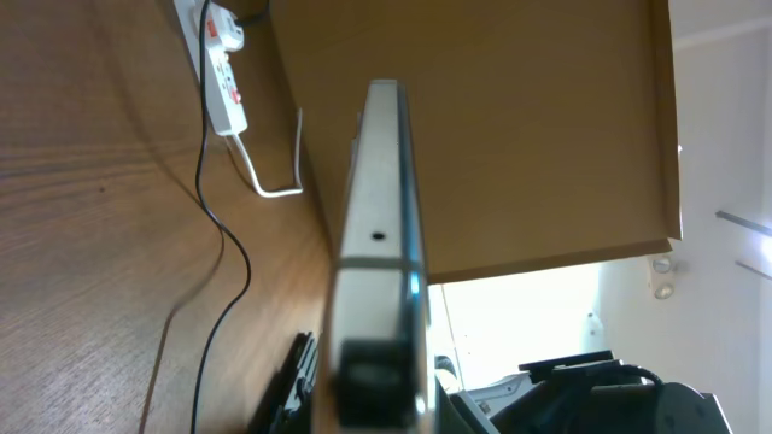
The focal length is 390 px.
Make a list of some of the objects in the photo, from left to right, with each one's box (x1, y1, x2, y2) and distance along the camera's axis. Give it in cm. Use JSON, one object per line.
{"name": "white power strip", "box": [174, 0, 247, 136], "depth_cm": 50.3}
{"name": "brown cardboard box", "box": [271, 0, 680, 282], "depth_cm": 84.4}

